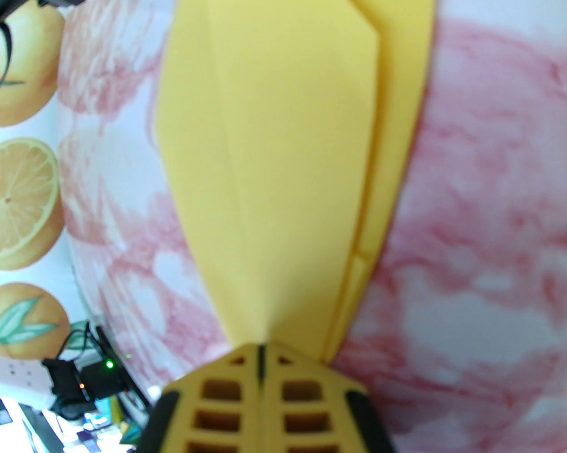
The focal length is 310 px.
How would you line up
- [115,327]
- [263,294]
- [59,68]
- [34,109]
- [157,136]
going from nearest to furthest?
1. [263,294]
2. [157,136]
3. [115,327]
4. [59,68]
5. [34,109]

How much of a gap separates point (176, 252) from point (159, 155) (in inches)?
1.69

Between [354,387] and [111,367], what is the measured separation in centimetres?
43.5

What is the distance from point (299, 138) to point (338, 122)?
1.1cm

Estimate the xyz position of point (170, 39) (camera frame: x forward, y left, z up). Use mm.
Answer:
(94, 44, 73)

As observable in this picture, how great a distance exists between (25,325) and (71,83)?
0.59 m

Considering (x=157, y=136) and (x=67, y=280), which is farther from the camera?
(x=67, y=280)

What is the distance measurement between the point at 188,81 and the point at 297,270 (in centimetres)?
7.2

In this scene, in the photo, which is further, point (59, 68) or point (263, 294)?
point (59, 68)

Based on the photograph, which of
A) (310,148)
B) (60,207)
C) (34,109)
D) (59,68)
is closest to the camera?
(310,148)

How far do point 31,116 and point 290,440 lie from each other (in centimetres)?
64.8

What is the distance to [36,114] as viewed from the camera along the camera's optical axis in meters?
0.40

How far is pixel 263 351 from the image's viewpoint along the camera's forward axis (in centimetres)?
8.3

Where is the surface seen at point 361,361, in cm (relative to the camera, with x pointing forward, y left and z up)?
(7.1, -2.1, -3.5)

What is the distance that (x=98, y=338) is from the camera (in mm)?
421

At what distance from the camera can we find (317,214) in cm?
6.8

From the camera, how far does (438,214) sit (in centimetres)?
5.1

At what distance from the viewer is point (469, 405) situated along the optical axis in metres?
0.05

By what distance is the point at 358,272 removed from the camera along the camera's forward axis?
0.07 metres

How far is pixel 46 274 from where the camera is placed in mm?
503

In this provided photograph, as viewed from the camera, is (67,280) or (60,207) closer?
(60,207)

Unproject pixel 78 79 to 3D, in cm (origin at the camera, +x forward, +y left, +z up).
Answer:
(22.4, 20.9, 15.0)

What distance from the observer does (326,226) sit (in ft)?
0.22
